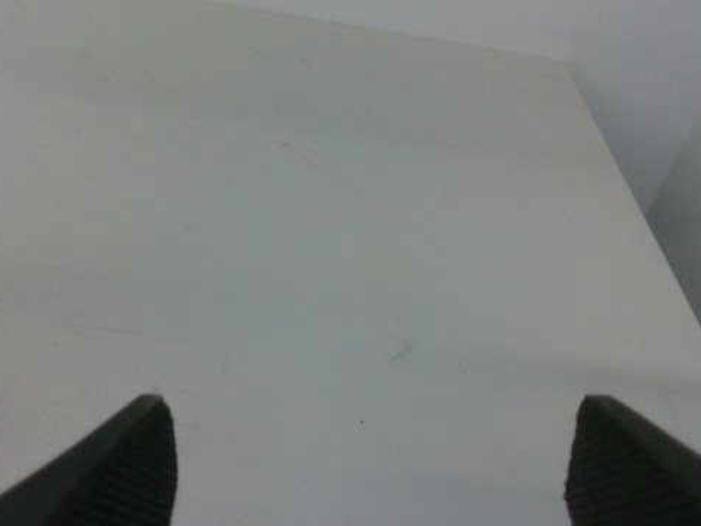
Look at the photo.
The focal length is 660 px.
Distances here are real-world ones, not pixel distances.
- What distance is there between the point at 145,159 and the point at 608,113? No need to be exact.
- 18 in
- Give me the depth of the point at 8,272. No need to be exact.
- 12 in
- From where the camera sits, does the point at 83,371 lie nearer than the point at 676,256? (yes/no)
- yes
